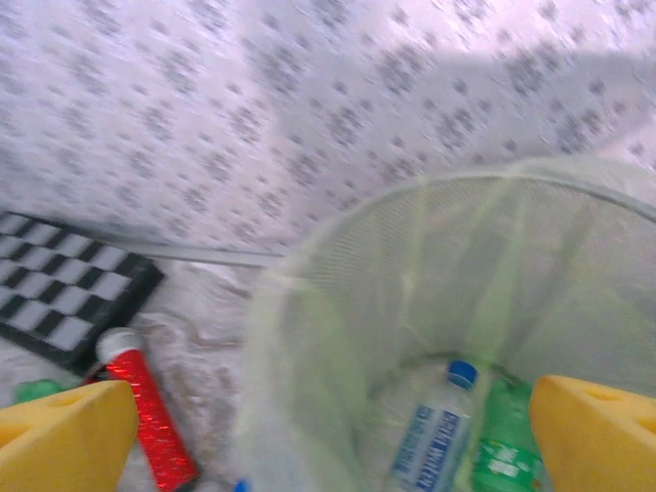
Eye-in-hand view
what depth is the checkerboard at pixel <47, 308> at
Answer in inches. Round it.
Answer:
22 inches
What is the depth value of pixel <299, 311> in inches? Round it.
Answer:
9 inches
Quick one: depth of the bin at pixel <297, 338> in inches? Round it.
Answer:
9 inches
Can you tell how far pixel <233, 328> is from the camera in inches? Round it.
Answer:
22 inches
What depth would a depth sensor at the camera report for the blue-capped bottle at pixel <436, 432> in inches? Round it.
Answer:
17 inches
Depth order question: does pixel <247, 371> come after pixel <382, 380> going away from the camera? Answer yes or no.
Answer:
no
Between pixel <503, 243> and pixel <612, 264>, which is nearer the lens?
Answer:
pixel <612, 264>
